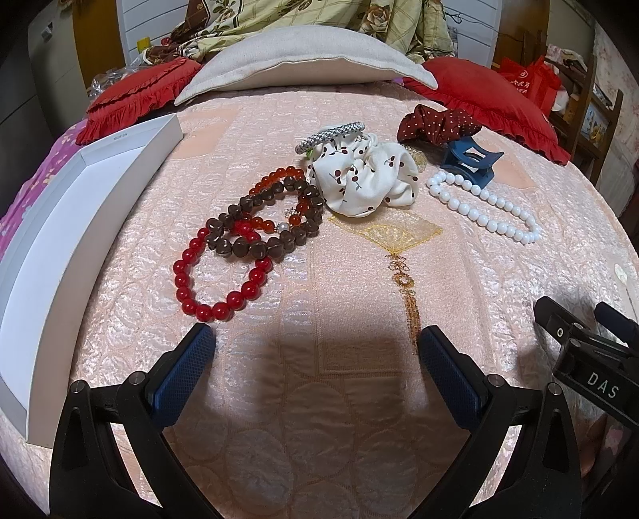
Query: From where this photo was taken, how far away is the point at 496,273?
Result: 13 cm.
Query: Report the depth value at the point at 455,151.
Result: 18 cm.
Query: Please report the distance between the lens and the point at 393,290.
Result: 13 cm.
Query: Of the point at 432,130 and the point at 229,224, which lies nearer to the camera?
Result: The point at 229,224.
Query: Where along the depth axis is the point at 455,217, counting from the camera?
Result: 16 cm.
